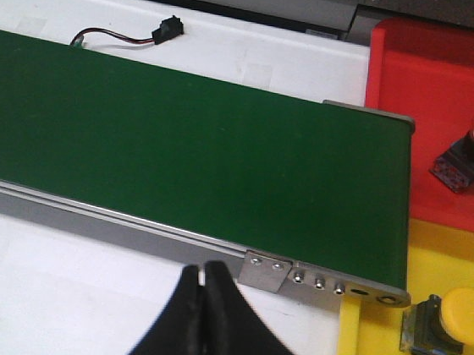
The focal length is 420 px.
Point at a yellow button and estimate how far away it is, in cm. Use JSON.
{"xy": [458, 303], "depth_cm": 27.1}
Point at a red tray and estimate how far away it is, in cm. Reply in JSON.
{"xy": [421, 61], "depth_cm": 48.6}
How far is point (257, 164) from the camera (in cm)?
33.1
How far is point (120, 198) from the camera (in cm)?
31.3
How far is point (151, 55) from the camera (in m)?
0.484
